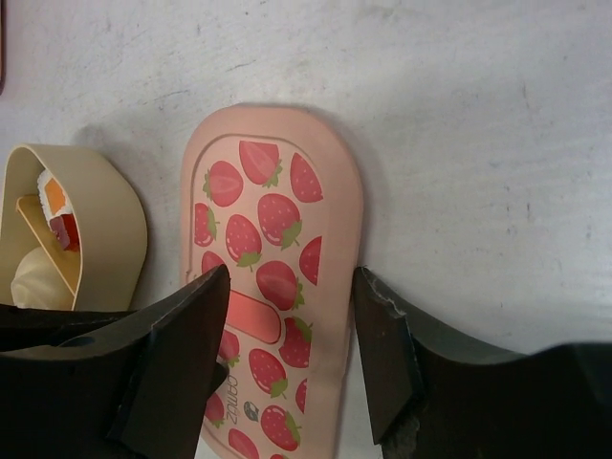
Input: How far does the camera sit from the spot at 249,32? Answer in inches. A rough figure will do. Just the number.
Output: 6
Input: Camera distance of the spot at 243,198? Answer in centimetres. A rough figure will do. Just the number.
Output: 17
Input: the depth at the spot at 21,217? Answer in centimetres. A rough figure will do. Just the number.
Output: 25
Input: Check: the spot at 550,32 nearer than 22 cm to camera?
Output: yes
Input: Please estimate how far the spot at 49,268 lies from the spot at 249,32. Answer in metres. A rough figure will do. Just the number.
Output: 0.21
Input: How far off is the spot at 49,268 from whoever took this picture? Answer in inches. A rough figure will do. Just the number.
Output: 10
